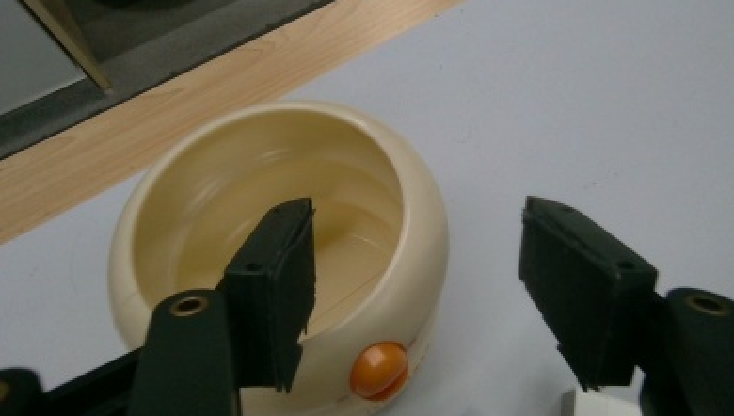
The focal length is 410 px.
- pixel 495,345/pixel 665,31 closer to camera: pixel 495,345
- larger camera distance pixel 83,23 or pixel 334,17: pixel 83,23
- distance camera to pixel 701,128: 24.2 cm
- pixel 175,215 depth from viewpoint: 14.1 cm
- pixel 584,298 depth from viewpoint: 7.6 cm
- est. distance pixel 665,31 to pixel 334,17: 25.6 cm
